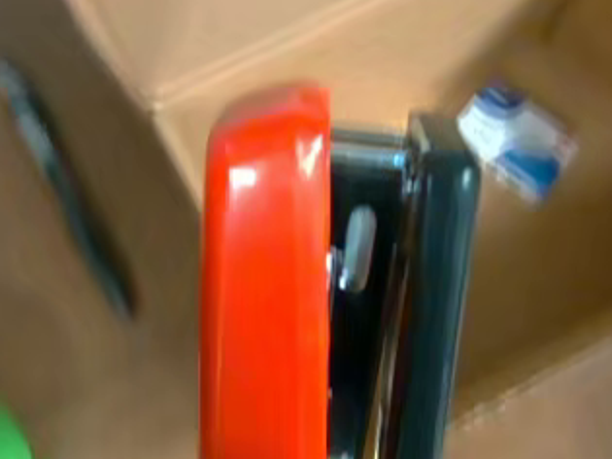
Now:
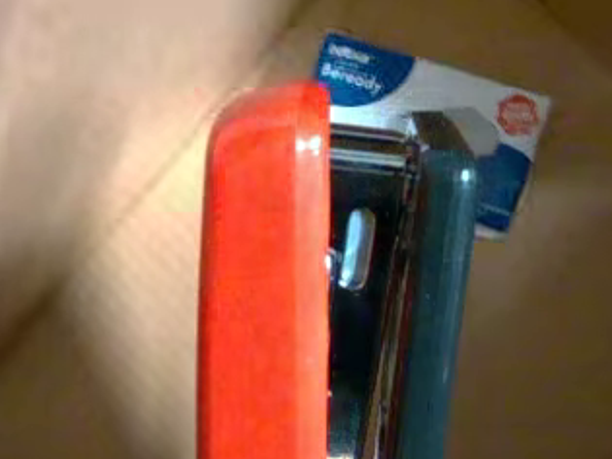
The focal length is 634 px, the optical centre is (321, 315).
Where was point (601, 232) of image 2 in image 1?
[590, 222]
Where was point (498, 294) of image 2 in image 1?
[533, 235]
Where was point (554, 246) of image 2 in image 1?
[566, 221]
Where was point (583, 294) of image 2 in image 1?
[574, 248]
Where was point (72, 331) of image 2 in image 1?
hidden
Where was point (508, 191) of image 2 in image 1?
[552, 187]
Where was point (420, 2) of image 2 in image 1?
[535, 91]
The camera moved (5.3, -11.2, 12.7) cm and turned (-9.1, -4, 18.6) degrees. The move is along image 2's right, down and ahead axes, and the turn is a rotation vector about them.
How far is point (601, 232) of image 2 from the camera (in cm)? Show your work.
Match in image 1: (590, 222)
Lens distortion: small
Corrected for the turn = (590, 222) rotated by (9.1, 4, -18.6) degrees = (593, 16)
Parallax in y = 16 - 232 = -216 px
Pixels from centre = 16 - 315 = -299 px
Depth = (focal length × move down - pixels from centre × move ahead) / parallax = (634 × (-11.2) - (-299) × 12.7) / (-216) = (-7100.8 - (-3797.3)) / (-216) = -3303.5 / (-216) = 15.3 cm
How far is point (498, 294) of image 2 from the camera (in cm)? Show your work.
Match in image 1: (533, 235)
Lens distortion: small
Corrected for the turn = (533, 235) rotated by (9.1, 4, -18.6) degrees = (537, 52)
Parallax in y = 52 - 294 = -242 px
Pixels from centre = 52 - 315 = -263 px
Depth = (focal length × move down - pixels from centre × move ahead) / parallax = (634 × (-11.2) - (-263) × 12.7) / (-242) = (-7100.8 - (-3340.1)) / (-242) = -3760.7 / (-242) = 15.5 cm
